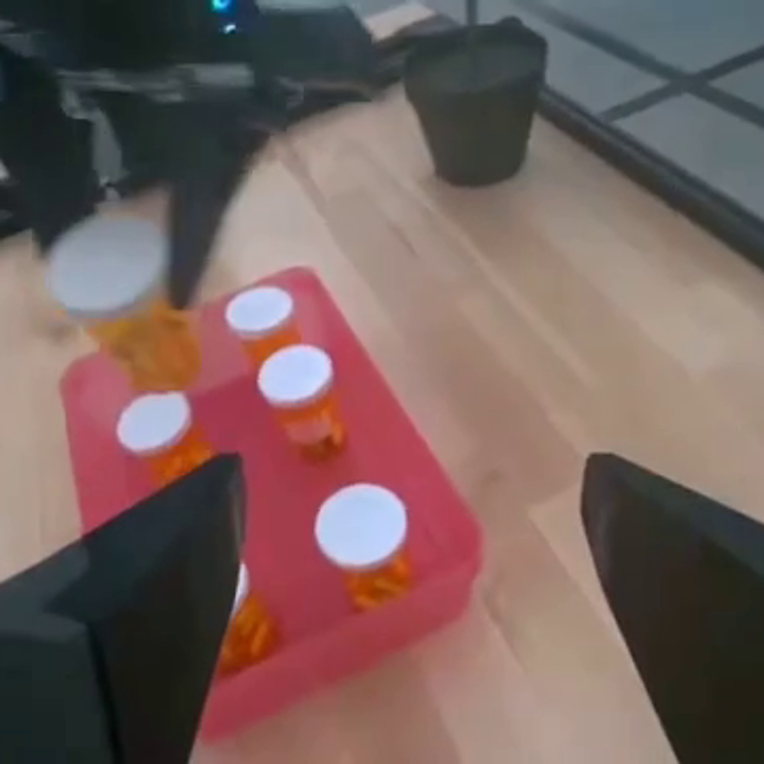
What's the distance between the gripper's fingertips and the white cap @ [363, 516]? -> 23.7cm
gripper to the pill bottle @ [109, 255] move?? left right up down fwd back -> 9.2cm to the left, then 1.0cm up, then 15.1cm forward
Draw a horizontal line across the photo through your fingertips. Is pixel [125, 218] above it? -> yes
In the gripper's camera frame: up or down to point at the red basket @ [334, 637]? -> down
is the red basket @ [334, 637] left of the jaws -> yes
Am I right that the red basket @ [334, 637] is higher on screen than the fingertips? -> no
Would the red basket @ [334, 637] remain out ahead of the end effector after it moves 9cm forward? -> yes
